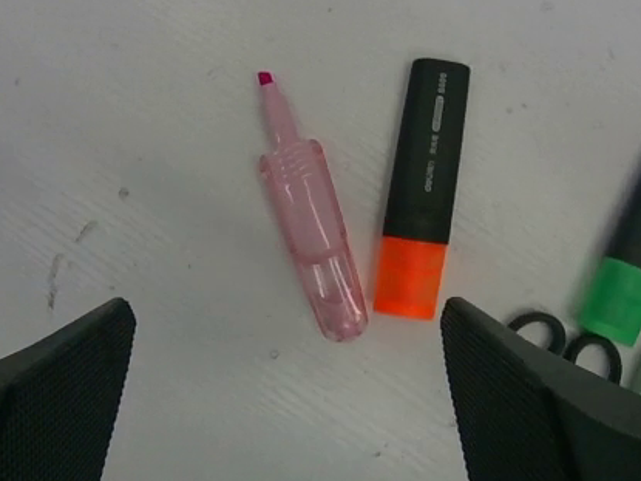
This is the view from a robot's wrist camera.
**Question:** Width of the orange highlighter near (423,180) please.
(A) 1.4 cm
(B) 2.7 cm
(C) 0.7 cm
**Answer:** B

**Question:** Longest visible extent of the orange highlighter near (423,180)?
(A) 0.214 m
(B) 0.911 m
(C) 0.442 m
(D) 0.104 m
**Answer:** D

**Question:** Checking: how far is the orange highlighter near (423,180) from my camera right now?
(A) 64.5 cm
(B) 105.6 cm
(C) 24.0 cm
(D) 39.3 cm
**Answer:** C

